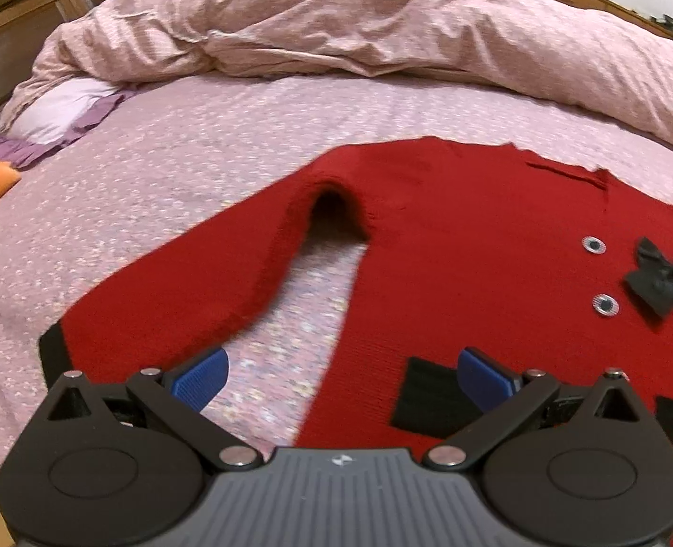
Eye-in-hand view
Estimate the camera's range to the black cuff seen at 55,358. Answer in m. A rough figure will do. Depth: 0.22 m.
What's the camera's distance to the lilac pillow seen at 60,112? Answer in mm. Maybe 498 mm.
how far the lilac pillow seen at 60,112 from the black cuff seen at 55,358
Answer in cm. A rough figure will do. The distance is about 58 cm.
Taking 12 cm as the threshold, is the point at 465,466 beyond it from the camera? no
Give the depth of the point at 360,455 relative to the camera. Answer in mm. It's about 61 mm away.
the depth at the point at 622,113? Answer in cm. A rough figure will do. About 47 cm from the camera.
